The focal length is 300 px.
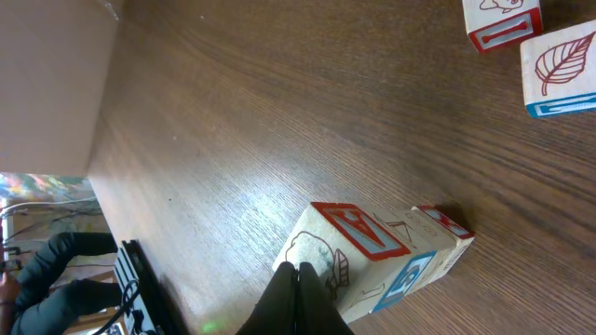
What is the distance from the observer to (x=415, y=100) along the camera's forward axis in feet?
0.666

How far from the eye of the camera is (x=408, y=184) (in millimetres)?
202

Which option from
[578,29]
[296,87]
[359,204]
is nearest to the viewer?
[578,29]

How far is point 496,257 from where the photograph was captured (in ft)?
0.542

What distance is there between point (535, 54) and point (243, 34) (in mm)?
282

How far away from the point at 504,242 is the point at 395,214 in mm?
74

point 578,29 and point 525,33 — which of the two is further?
point 525,33

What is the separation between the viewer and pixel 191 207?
1.270ft

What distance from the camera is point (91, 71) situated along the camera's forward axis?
2.147 feet

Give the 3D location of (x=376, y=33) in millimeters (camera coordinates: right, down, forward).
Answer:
(61, -101, 227)

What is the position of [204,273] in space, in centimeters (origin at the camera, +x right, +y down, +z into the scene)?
(-10.8, 12.6, 35.7)

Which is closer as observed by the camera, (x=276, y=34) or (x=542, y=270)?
(x=542, y=270)

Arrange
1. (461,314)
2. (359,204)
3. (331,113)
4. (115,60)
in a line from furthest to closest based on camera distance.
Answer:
(115,60) > (331,113) > (359,204) > (461,314)

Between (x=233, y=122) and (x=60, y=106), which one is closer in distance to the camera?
(x=233, y=122)

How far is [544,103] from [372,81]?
11.2cm

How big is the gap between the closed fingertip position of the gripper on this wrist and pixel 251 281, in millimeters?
224

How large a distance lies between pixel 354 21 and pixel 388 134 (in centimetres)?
9.9

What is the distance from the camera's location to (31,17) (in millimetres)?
565

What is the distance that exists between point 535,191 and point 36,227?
7.993 ft

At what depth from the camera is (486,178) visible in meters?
0.172

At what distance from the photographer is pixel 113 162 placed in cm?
60.3

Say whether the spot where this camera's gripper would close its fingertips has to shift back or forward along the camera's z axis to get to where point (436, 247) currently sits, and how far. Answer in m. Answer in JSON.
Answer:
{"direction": "forward", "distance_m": 0.037}

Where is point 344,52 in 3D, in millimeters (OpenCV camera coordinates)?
(40, -93, 245)

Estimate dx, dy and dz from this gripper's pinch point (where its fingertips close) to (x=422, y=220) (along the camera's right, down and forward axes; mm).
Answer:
(64, -8, 58)

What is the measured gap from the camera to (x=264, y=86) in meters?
0.308

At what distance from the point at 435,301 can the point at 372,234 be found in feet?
0.366

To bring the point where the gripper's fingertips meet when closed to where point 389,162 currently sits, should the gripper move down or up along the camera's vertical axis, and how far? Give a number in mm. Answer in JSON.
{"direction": "up", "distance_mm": 38}
